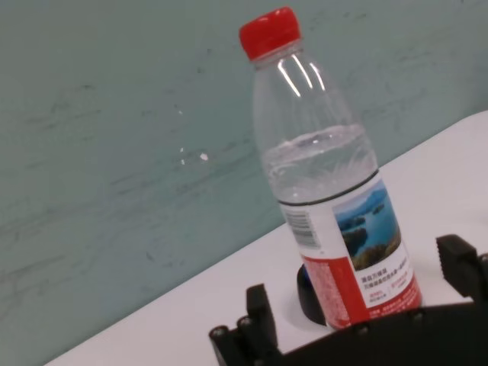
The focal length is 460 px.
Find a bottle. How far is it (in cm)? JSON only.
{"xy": [327, 175], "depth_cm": 24.6}
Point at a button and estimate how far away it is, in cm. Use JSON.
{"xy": [308, 297], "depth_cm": 36.2}
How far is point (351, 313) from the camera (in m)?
0.270
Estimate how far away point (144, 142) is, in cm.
50.7
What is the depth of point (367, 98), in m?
0.645
